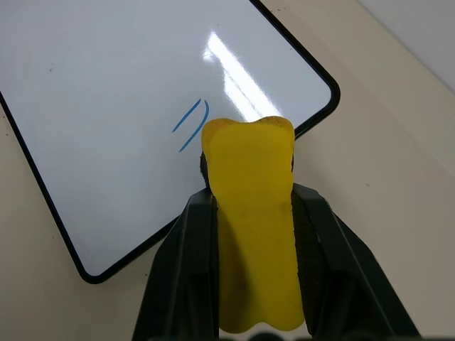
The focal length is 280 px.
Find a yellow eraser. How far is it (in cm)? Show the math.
Pixel: (253, 214)
Opposite edges: (247, 122), (258, 322)
Span in the image = sqrt((258 - 247)^2 + (322 - 122)^2) = 200 px
Physical span ≈ 6.4 cm
Distance = focal length * physical span / span in the image = 280 * 6.4 / 200 = 9.0 cm
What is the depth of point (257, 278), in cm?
8.3
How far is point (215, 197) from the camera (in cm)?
8.8
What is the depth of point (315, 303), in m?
0.07
